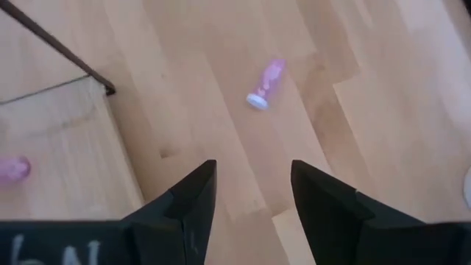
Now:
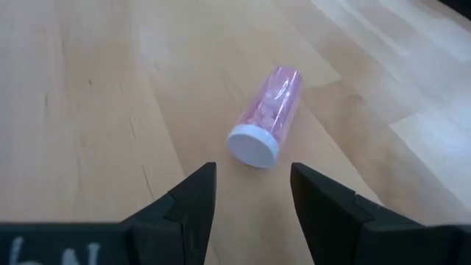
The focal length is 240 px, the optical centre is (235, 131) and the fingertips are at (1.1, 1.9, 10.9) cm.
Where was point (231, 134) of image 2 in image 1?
[248, 97]
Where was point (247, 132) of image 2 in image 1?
[255, 99]
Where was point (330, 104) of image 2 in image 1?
[304, 71]
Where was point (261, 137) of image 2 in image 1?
[261, 101]
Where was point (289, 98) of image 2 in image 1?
[278, 77]
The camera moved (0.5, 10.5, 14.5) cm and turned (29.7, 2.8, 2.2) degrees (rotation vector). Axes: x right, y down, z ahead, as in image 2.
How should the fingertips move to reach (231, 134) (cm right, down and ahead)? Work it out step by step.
In image 1: (248, 97)
Lens distortion: small
Corrected for the turn = (248, 97) rotated by (-29.7, -2.8, -2.2) degrees = (238, 226)
Disparity in y = 226 - 134 = 92 px
Pixels from centre = 226 - 131 = 95 px
Depth = (focal length * move down - pixels from centre * move ahead) / disparity = (240 * 10.5 - 95 * 14.5) / 92 = (2520 - 1377.5) / 92 = 1142.5 / 92 = 12.4 cm
Right of the camera = (x - centre x) * depth / focal length = (231 - 235) * 12.4 / 240 = -0.2 cm
Down from the camera = (y - centre y) * depth / focal length = (134 - 131) * 12.4 / 240 = 0.2 cm
From the fingertips = (right, down, depth) - fingertips = (-0.2, 0.2, 12.4) - (1.1, 1.9, 10.9) = (-1.3, -1.7, 1.5) cm
Between the fingers? no
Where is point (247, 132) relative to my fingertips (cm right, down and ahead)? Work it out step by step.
In image 1: (255, 99)
Lens distortion: small
Corrected for the turn = (255, 99) rotated by (-29.7, -2.8, -2.2) degrees = (245, 228)
Disparity in y = 228 - 132 = 96 px
Pixels from centre = 228 - 131 = 97 px
Depth = (focal length * move down - pixels from centre * move ahead) / disparity = (240 * 10.5 - 97 * 14.5) / 96 = (2520 - 1406.5) / 96 = 1113.5 / 96 = 11.6 cm
Right of the camera = (x - centre x) * depth / focal length = (247 - 235) * 11.6 / 240 = 0.6 cm
Down from the camera = (y - centre y) * depth / focal length = (132 - 131) * 11.6 / 240 = 0.0 cm
From the fingertips = (right, down, depth) - fingertips = (0.6, 0.0, 11.6) - (1.1, 1.9, 10.9) = (-0.5, -1.9, 0.7) cm
Between the fingers? maybe
